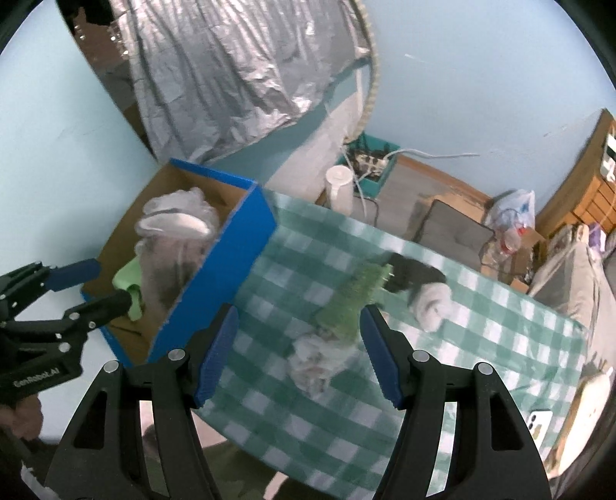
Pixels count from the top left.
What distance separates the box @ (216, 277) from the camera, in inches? about 11.4 inches
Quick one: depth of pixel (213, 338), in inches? about 3.3 inches
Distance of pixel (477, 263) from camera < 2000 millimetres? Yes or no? yes
